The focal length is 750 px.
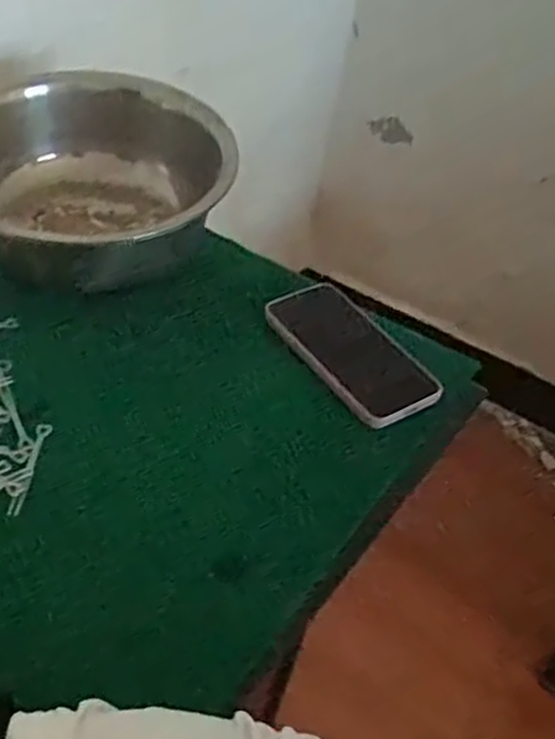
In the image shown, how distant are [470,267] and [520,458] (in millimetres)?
411

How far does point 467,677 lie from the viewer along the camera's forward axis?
1.26m

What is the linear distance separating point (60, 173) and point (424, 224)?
1067mm

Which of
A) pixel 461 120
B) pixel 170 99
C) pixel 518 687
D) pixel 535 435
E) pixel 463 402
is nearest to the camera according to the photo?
pixel 463 402

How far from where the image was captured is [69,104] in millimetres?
674

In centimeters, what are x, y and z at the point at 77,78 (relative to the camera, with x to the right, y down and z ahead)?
(-17.7, -25.1, 66.6)

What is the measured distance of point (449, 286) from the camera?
5.562ft

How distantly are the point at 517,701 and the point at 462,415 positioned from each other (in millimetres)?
757

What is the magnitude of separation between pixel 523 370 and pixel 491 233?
0.30 meters

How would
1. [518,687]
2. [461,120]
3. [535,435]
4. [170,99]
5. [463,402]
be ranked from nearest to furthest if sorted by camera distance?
[463,402] → [170,99] → [518,687] → [461,120] → [535,435]

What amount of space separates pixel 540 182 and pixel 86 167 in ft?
2.77

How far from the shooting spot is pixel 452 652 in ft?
4.33

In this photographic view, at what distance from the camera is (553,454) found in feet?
5.26

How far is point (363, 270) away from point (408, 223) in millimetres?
206

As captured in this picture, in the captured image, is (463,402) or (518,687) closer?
(463,402)

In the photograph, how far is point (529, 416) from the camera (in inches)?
65.19

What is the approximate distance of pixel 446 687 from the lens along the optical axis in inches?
50.31

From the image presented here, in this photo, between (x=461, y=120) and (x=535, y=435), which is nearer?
(x=461, y=120)

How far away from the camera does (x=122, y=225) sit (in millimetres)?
753

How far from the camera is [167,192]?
2.413 ft

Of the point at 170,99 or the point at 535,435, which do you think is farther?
the point at 535,435

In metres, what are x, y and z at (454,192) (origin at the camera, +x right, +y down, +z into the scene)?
(0.343, -0.344, 1.584)

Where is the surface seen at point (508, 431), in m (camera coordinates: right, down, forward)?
(0.481, 0.138, 1.638)
